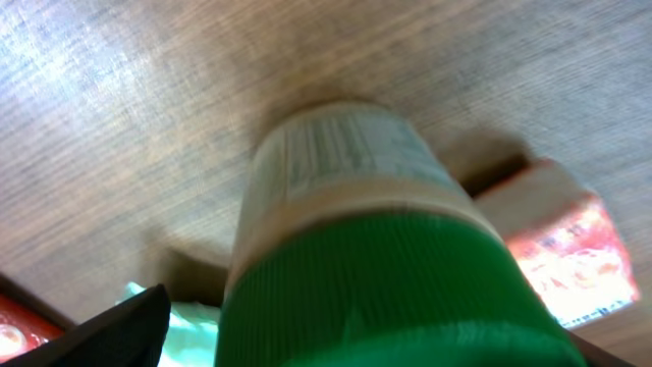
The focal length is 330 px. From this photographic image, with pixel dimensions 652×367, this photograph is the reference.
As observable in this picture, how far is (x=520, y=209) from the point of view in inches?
4.66

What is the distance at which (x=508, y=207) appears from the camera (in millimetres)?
121

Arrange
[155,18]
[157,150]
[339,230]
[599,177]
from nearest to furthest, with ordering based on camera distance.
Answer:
[339,230]
[155,18]
[157,150]
[599,177]

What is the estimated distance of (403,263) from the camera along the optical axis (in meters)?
0.057

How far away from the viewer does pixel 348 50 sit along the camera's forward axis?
0.341 ft

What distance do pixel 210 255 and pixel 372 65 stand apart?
10.3 cm

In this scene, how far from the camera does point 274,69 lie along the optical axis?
4.13 inches

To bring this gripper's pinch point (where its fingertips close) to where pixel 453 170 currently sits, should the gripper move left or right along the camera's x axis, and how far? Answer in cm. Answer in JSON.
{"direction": "right", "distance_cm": 5.3}

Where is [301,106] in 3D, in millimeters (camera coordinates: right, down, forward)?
(-7, -26, 112)

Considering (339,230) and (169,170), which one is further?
(169,170)

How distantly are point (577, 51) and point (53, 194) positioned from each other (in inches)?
7.58

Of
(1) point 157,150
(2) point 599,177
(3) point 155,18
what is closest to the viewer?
(3) point 155,18

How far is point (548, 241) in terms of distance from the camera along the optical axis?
113 millimetres

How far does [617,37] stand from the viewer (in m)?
0.109

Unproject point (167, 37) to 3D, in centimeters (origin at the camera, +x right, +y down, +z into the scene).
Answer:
(-4.6, -4.3, 9.7)

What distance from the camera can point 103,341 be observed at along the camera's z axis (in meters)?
0.068

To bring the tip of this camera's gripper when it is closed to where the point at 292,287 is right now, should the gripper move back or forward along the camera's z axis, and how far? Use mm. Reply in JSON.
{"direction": "back", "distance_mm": 37}

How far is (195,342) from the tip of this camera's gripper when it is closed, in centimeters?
7.1

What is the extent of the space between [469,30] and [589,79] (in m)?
0.051

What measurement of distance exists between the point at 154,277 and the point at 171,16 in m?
0.111

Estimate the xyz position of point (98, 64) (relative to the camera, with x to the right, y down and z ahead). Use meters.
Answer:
(-0.068, -0.036, 0.099)

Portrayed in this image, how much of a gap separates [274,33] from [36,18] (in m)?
0.066

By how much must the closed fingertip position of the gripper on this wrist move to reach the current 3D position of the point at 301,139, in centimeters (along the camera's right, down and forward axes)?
(-0.6, -4.8, 0.3)

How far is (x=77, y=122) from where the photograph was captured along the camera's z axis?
0.108m

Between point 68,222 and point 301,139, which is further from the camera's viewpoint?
point 68,222

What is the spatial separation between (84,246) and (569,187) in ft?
0.618

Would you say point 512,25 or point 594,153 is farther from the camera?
point 594,153
